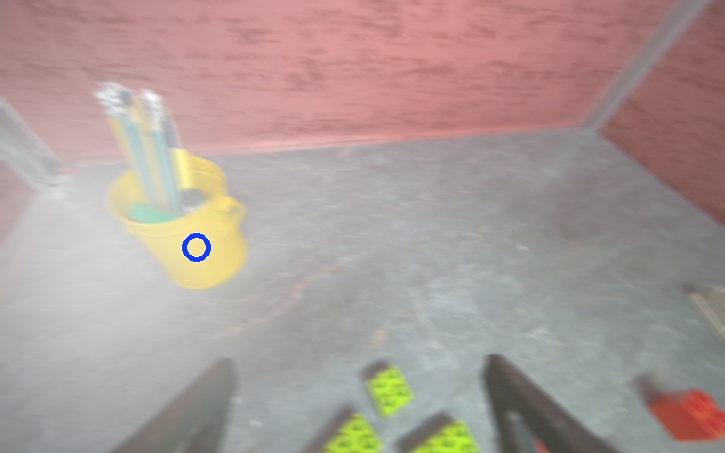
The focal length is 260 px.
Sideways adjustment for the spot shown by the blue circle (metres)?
Roughly 0.166 meters to the left.

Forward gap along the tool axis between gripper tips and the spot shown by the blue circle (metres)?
0.159 meters more.

